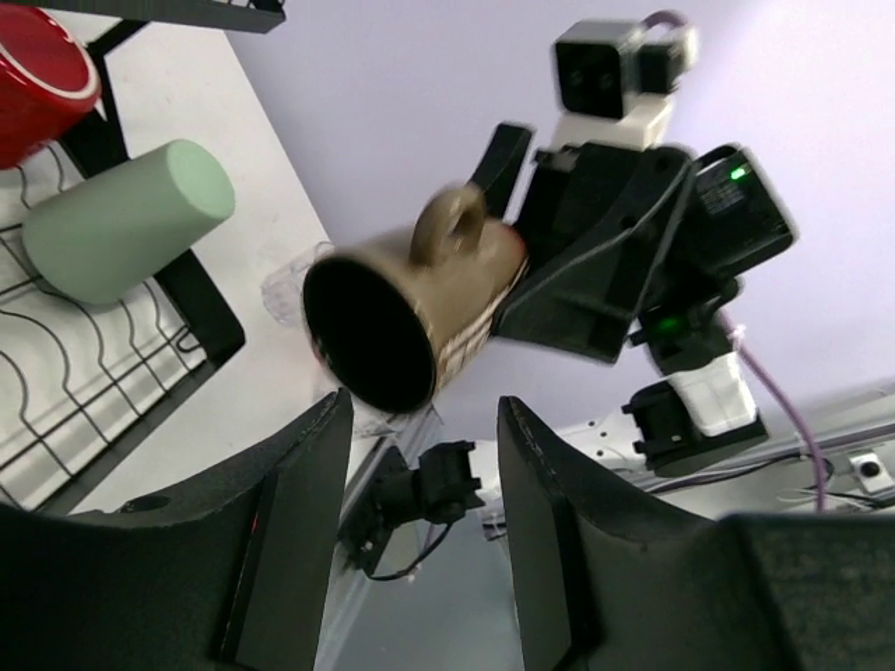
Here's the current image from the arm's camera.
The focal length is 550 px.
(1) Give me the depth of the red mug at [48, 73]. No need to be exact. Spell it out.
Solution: Three hundred forty-five millimetres.
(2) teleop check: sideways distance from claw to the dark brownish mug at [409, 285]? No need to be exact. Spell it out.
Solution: Left: six millimetres.
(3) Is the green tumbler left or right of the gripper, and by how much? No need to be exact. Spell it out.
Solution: Left: two hundred twenty-nine millimetres.
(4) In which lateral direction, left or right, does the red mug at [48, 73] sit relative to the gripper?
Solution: Left.
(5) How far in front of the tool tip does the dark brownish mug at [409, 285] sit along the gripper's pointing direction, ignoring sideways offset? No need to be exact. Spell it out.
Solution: Forty-five millimetres.
